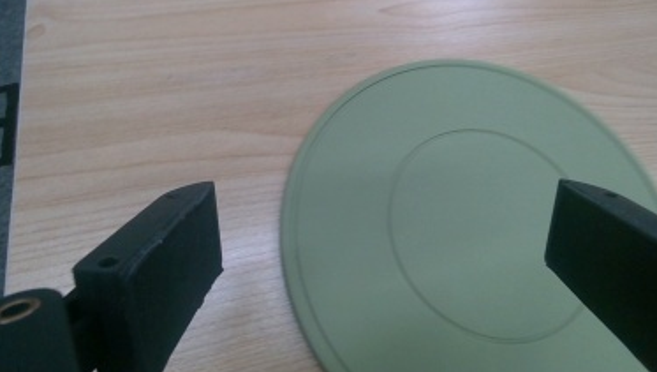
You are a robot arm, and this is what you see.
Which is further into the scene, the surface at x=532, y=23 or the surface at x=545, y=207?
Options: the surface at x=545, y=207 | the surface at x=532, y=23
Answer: the surface at x=532, y=23
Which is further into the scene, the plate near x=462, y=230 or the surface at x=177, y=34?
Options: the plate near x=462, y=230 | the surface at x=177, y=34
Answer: the surface at x=177, y=34
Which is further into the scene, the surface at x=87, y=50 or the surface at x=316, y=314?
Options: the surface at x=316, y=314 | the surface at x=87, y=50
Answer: the surface at x=87, y=50
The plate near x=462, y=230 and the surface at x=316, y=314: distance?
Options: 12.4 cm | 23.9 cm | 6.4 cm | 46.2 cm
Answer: 6.4 cm
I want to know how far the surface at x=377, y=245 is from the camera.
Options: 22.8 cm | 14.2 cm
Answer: 14.2 cm
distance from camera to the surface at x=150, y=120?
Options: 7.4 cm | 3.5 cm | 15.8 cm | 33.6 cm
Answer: 15.8 cm
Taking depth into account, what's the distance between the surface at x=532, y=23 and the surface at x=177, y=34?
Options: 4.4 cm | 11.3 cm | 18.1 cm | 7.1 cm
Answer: 18.1 cm
